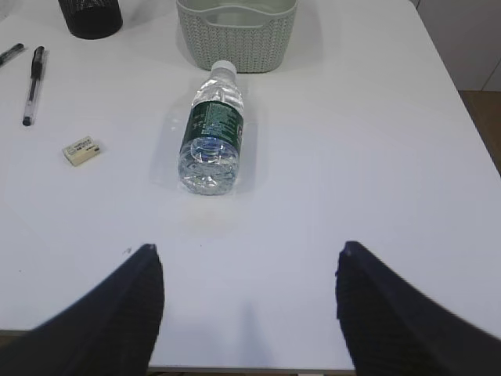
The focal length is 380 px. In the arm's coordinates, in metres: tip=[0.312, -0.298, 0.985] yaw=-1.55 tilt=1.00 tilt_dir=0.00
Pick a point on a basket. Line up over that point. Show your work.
Basket: at (237, 35)
Going straight down, the gripper lands at: (236, 355)
Gap right in the image ~ 0.000 m
Gap up in the image ~ 0.348 m
Image right, in the arm's axes = (cos(yaw), sin(yaw)) = (cos(-1.55), sin(-1.55)) = (0.021, -1.000)
Image up, in the arm's axes = (-sin(yaw), cos(yaw)) = (1.000, 0.021)
Move = gap right * image right + gap up * image up = 0.000 * (0.021, -1.000) + 0.348 * (1.000, 0.021) = (0.348, 0.007) m
Target = tip + move = (0.312, -0.298) + (0.348, 0.007) = (0.660, -0.291) m
Length of the move = sqrt(0.348**2 + 0.007**2) = 0.348 m
Lined up before the move (within 0.02 m)? 0.348 >= 0.02, so no
